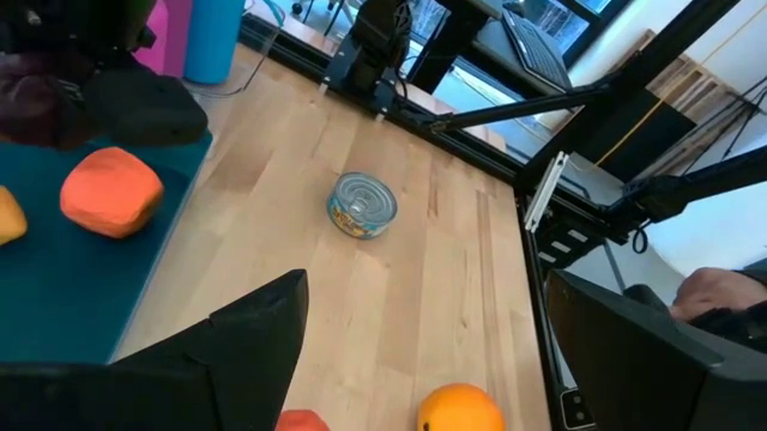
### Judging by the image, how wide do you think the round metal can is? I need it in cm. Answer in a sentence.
The round metal can has a width of 7.8 centimeters.

